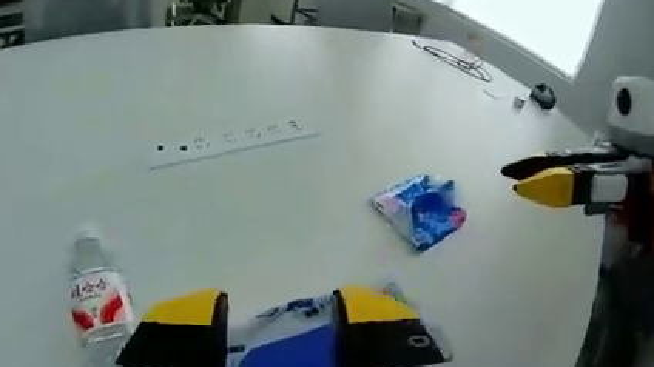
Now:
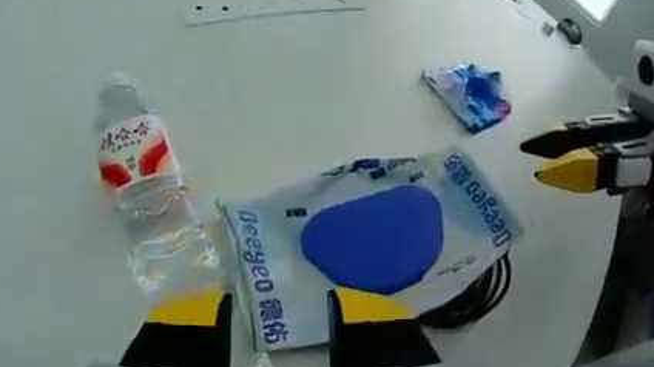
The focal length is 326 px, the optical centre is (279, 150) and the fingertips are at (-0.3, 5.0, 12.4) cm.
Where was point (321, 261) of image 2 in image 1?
out of view
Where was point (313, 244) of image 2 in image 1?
out of view
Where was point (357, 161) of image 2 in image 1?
[291, 302]
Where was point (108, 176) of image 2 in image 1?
[78, 320]
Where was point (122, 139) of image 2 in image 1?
[87, 292]
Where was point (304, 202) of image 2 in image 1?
[243, 340]
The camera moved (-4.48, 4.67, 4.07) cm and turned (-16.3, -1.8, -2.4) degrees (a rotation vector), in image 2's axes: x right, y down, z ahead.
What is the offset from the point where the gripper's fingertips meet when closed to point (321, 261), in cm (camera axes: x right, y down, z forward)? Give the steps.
In image 1: out of view, so can't triangulate
Estimated depth: about 20.3 cm
Right of the camera: about 2.7 cm
Down from the camera: about 7.3 cm
From the fingertips = (right, down, depth) - fingertips = (2.7, 7.3, 20.3) - (-0.3, 5.0, 12.4) = (3.0, 2.3, 7.9) cm
Is that point where the fingertips would close? no
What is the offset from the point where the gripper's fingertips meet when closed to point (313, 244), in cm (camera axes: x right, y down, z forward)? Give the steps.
In image 1: out of view, so can't triangulate
Estimated depth: about 21.1 cm
Right of the camera: about 2.3 cm
Down from the camera: about 6.3 cm
From the fingertips = (right, down, depth) - fingertips = (2.3, 6.3, 21.1) - (-0.3, 5.0, 12.4) = (2.6, 1.3, 8.7) cm
Is that point where the fingertips would close? no
